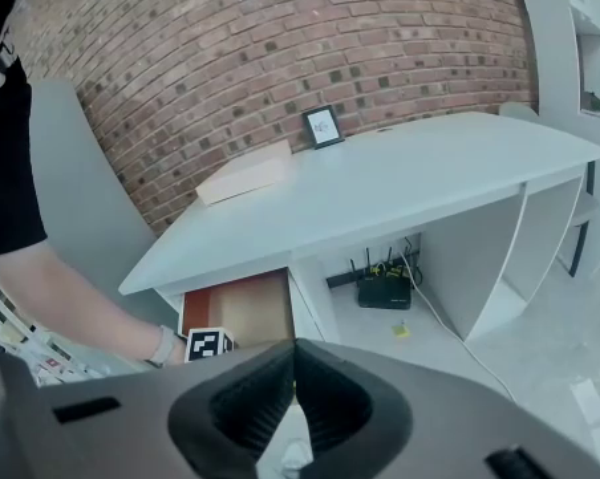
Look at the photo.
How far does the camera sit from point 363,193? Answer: Roughly 30.7 cm
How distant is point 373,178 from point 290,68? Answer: Roughly 55.7 cm
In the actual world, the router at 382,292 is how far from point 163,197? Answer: Roughly 110.6 cm
